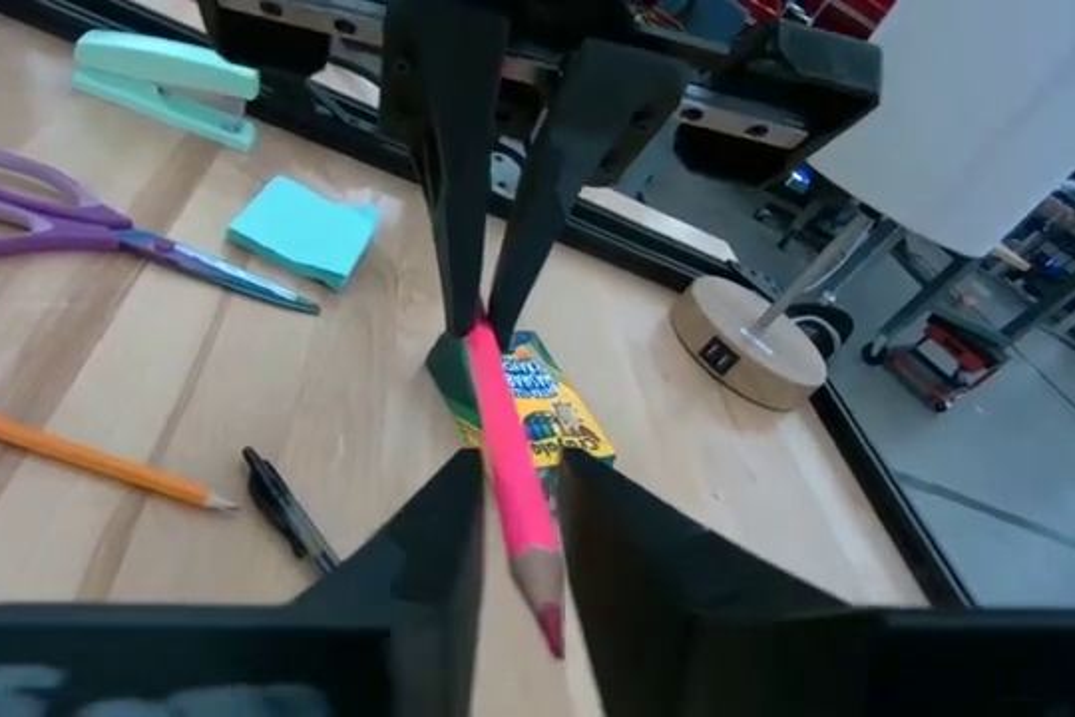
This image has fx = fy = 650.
(1) Interpolating halfway from the pale green stapler at column 160, row 76 toward the pink pen at column 530, row 536, is the new point to the left or right of where you started?
a. right b. left
Solution: a
(2) Which is horizontally closer to the image's left edge, the black pen at column 275, row 500 or the pink pen at column 530, row 536?
a. the pink pen b. the black pen
Solution: b
(3) Suppose the image is rotated 180 degrees. Which of the pale green stapler at column 160, row 76 or the pink pen at column 530, row 536 would end up nearer the top edge?
a. the pale green stapler b. the pink pen
Solution: b
(4) If a point cloud filter discards everything nearer than a cutoff distance, which of the black pen at column 275, row 500 or the pale green stapler at column 160, row 76 could survive while the other is cut?
a. the black pen b. the pale green stapler
Solution: b
(5) Suppose the image is mirrored top-to-bottom; is the pale green stapler at column 160, row 76 then positioned higher in it than the black pen at column 275, row 500?
a. no b. yes
Solution: a
(6) Was the camera aimed too far left to have the pale green stapler at column 160, row 76 centred?
a. yes b. no
Solution: b
